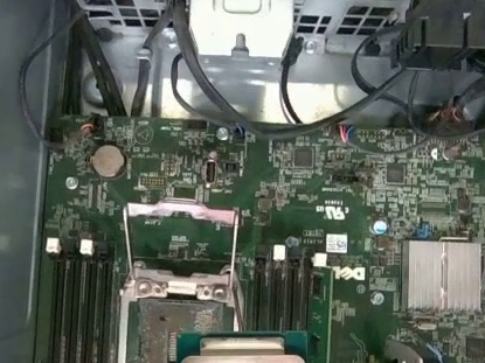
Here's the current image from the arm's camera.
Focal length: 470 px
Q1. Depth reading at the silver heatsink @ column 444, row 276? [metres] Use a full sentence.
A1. Measured from the camera, the silver heatsink @ column 444, row 276 is 0.276 m away.

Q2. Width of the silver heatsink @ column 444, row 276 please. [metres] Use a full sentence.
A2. The true width of the silver heatsink @ column 444, row 276 is 0.046 m.

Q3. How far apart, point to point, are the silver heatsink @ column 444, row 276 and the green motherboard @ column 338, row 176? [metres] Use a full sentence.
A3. The silver heatsink @ column 444, row 276 and the green motherboard @ column 338, row 176 are 0.086 m apart.

